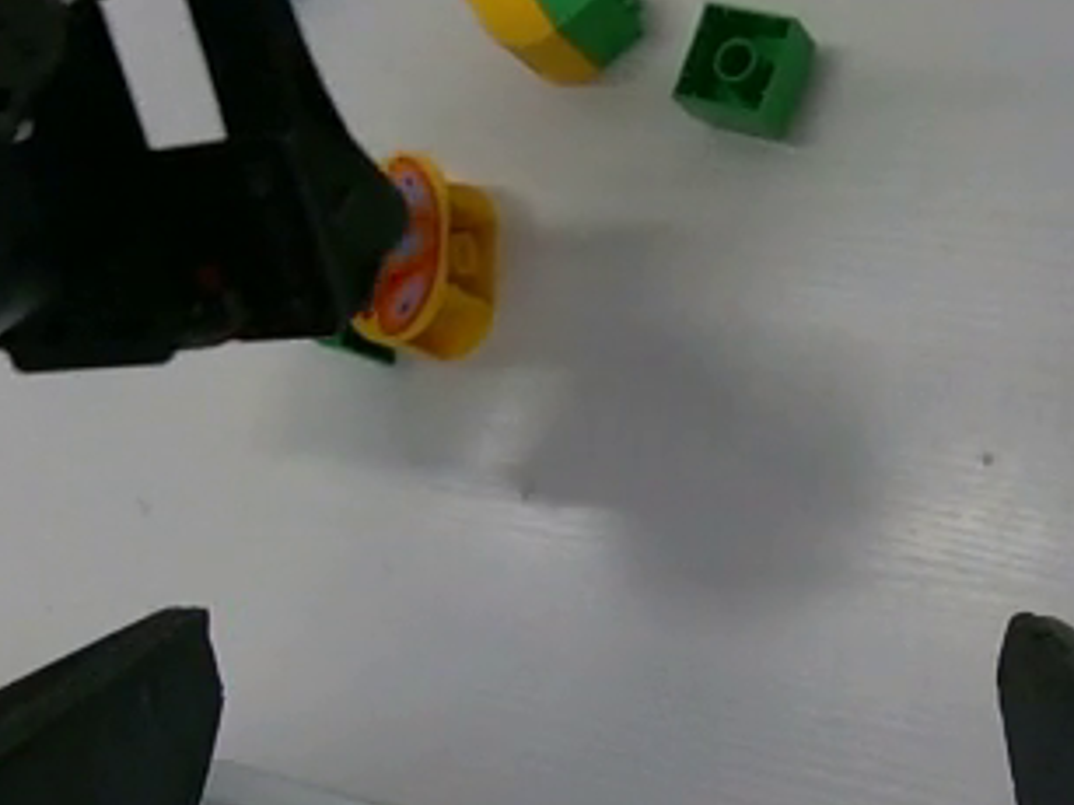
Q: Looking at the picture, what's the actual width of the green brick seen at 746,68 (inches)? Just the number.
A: 1.5
